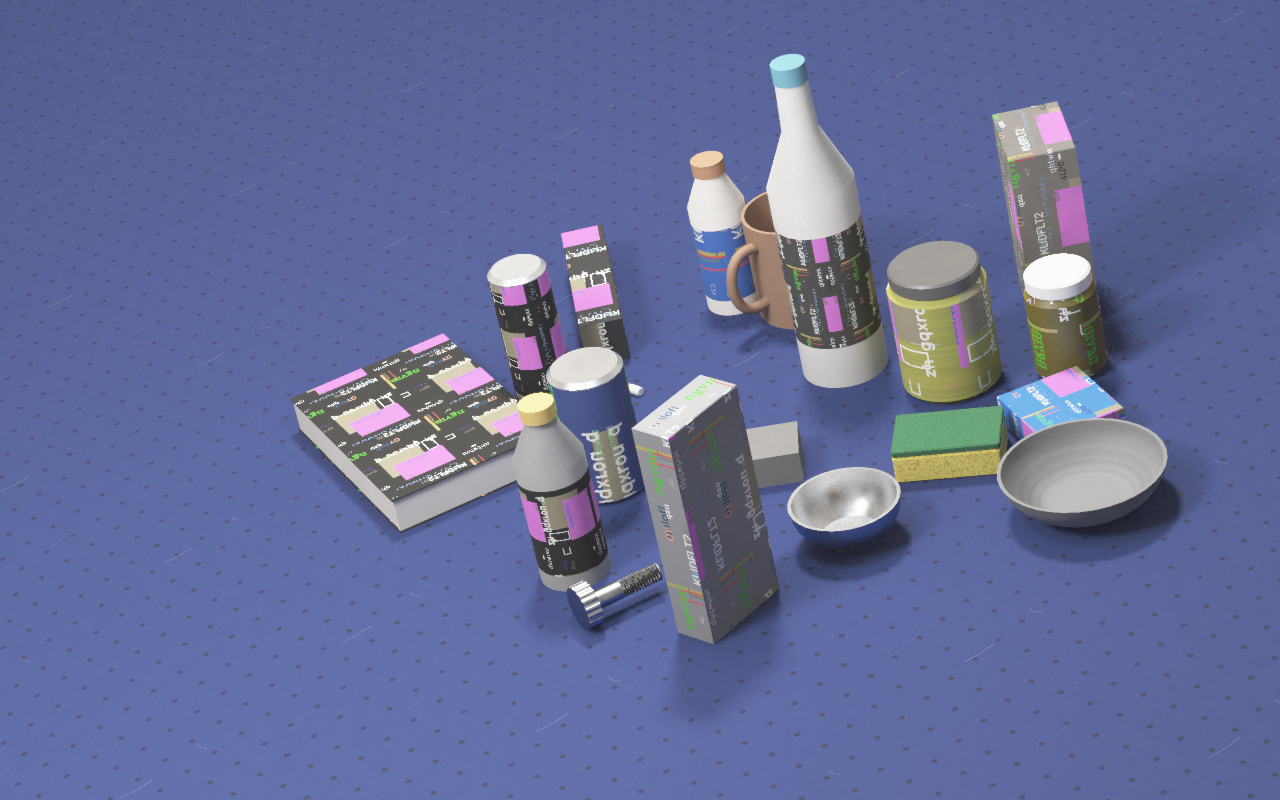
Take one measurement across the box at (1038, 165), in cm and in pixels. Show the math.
Real size: about 13.1 cm
Edges: (1029, 107), (1053, 254)
Apparent size = sqrt((1053 - 1029)^2 + (254 - 107)^2) = 149 px
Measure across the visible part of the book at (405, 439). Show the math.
Real size: about 16.6 cm
Edges: (337, 469), (511, 395)
Apparent size = sqrt((511 - 337)^2 + (469 - 395)^2) = 189 px
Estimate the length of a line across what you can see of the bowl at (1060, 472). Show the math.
Real size: about 13.4 cm
Edges: (997, 472), (1163, 472)
Apparent size = 1163 - 997 = 166 px
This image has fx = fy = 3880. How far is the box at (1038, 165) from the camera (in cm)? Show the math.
Distance from the camera = focal length * real size / apparent size = 3880 * 13.1 / 149 = 341.1 cm
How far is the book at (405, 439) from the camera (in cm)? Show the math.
Distance from the camera = focal length * real size / apparent size = 3880 * 16.6 / 189 = 340.8 cm
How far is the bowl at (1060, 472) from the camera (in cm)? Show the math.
Distance from the camera = focal length * real size / apparent size = 3880 * 13.4 / 166 = 313.2 cm
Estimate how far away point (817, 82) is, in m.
3.90
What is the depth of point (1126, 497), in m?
3.15
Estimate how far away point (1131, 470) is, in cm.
317.2
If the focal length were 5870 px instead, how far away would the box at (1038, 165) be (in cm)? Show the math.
Distance from the camera = focal length * real size / apparent size = 5870 * 13.1 / 149 = 516.1 cm
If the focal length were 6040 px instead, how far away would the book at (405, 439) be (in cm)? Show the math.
Distance from the camera = focal length * real size / apparent size = 6040 * 16.6 / 189 = 530.5 cm
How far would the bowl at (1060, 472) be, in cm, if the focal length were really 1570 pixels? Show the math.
Distance from the camera = focal length * real size / apparent size = 1570 * 13.4 / 166 = 126.7 cm
